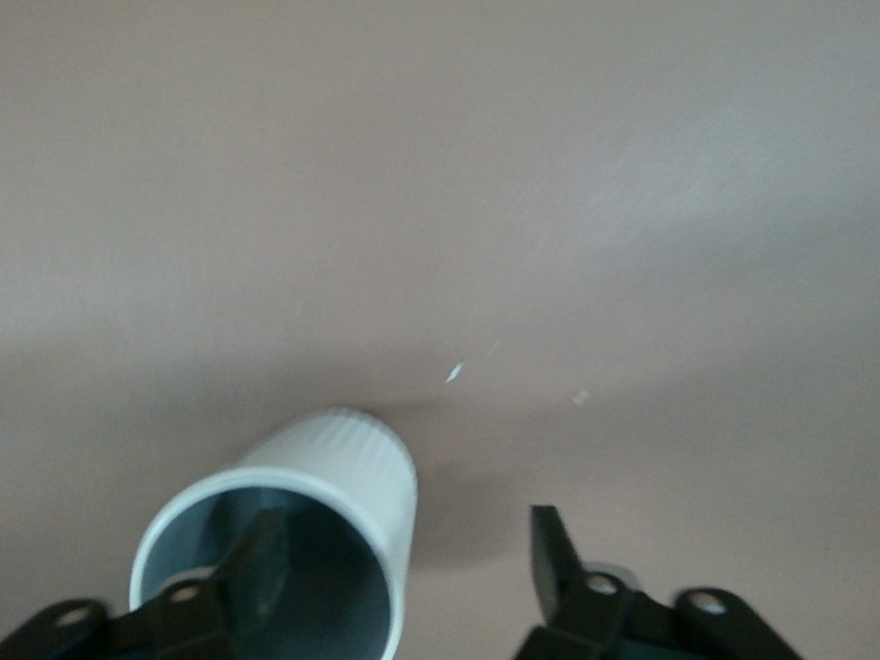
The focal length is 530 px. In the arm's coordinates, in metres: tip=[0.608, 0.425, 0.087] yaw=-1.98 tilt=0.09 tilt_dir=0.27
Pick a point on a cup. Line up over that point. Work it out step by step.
Cup: pixel (344, 481)
Going straight down, the gripper lands at: (430, 448)
Error right in the picture ~ -0.020 m
Error up in the picture ~ 0.013 m (measured in the arm's xy plane; from this camera angle, the point appears below the landing spot)
Picture right, in the arm's axes = (cos(yaw), sin(yaw)) = (cos(-1.98), sin(-1.98)) = (-0.398, -0.917)
Picture up, in the arm's axes = (-sin(yaw), cos(yaw)) = (0.917, -0.398)
Move = error right * picture right + error up * picture up = -0.020 * (-0.398, -0.917) + 0.013 * (0.917, -0.398) = (0.020, 0.013) m
New position = tip + move = (0.608, 0.425) + (0.020, 0.013) = (0.628, 0.438) m
Length of the move = sqrt(0.020**2 + 0.013**2) = 0.024 m
Lined up to begin with (within 0.02 m)? 0.024 >= 0.02, so no
